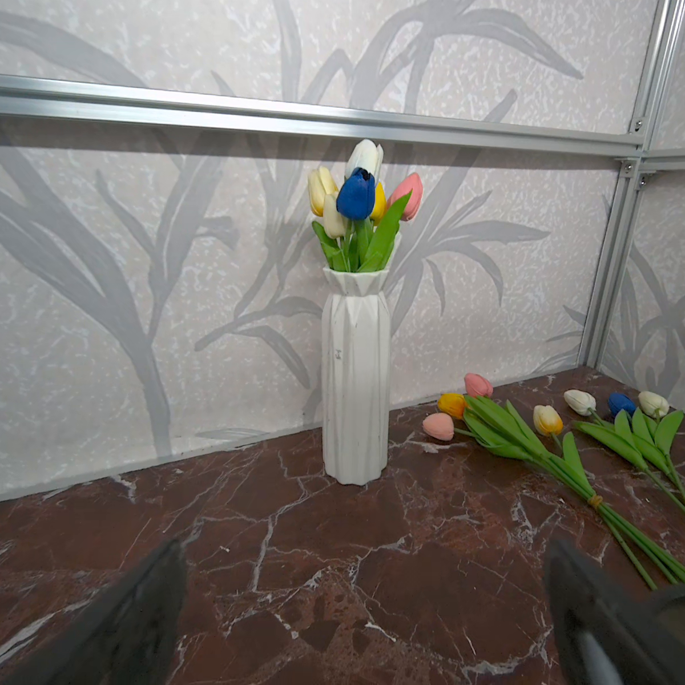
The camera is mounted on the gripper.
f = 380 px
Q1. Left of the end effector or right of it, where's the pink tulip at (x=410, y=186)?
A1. right

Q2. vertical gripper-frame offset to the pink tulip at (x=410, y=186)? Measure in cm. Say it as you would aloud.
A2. four centimetres up

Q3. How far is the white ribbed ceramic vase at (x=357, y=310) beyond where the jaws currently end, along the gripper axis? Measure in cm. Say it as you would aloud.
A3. thirty-one centimetres

